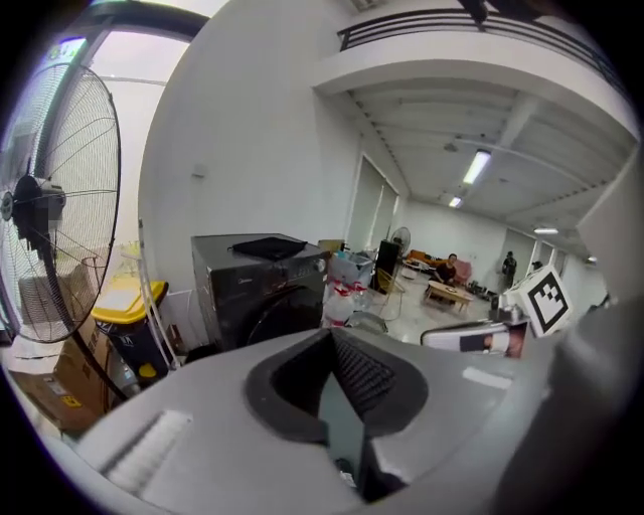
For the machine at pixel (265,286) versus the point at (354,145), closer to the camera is the machine at pixel (265,286).
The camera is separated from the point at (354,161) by 200 cm.
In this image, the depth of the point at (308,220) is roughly 165 cm.
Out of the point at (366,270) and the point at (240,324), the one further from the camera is the point at (366,270).
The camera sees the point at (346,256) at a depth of 231 cm.
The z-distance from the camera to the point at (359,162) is 210 cm.
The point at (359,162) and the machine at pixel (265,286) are 236 cm apart.
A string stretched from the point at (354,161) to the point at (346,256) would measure 146 cm.
